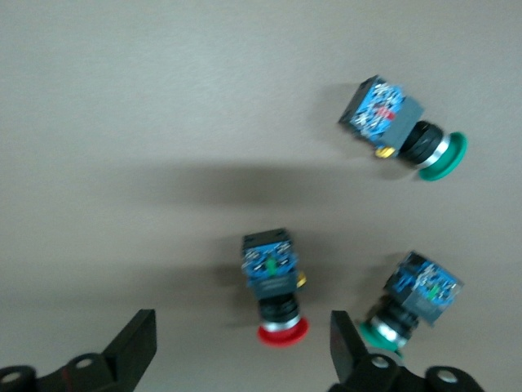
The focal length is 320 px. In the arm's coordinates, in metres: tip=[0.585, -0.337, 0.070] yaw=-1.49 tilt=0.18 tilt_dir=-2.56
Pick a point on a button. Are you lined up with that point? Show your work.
Button: at (274, 287)
Going straight down, the gripper lands at: (240, 256)
Offset right in the picture ≈ 0.022 m
Offset up in the picture ≈ -0.010 m
Picture right, in the arm's axes = (cos(yaw), sin(yaw)) = (cos(-1.49), sin(-1.49)) = (0.081, -0.997)
Picture up, in the arm's axes = (-sin(yaw), cos(yaw)) = (0.997, 0.081)
Move = offset right × picture right + offset up × picture up = 0.022 × (0.081, -0.997) + (-0.010) × (0.997, 0.081) = (-0.008, -0.023) m
Target = tip + move = (0.585, -0.337) + (-0.008, -0.023) = (0.577, -0.360) m
Distance to move = √((-0.008)² + (-0.023)²) = 0.024 m
Lined up (within 0.02 m)? 0.024 ≥ 0.02, so no
